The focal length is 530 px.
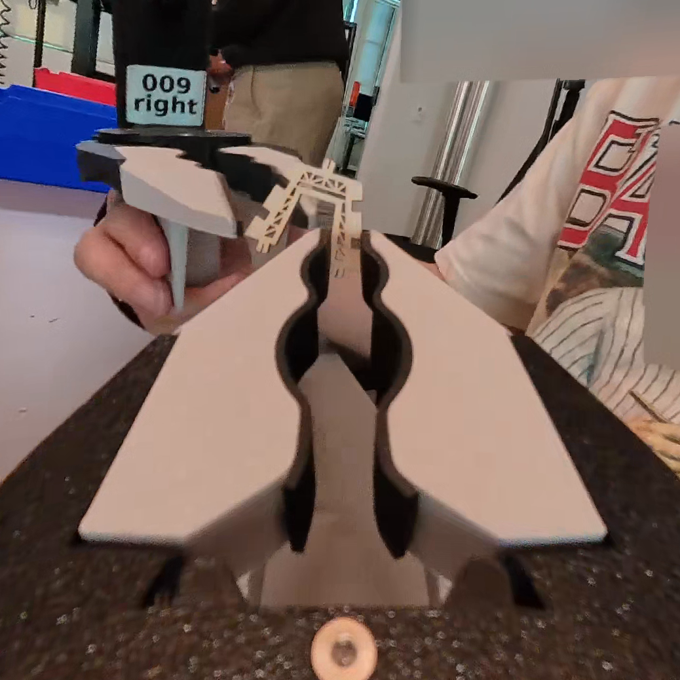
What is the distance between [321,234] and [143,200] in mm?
82

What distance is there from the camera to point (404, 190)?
4.01m

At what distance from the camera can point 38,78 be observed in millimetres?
1289

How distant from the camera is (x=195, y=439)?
0.08 m

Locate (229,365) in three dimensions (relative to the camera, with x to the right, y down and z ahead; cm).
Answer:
(-1.9, 0.3, 9.1)

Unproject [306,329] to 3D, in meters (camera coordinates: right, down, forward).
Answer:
(-0.006, -0.003, 0.103)

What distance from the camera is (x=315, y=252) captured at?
121mm

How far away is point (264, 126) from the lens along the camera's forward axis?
4.341 feet

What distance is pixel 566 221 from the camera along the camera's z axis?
0.36 m

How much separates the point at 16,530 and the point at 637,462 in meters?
0.08

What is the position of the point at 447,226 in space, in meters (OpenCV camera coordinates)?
(0.412, -0.445, 1.955)

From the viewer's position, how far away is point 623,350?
0.30 meters

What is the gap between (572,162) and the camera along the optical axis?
381 mm

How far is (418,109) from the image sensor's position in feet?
12.73
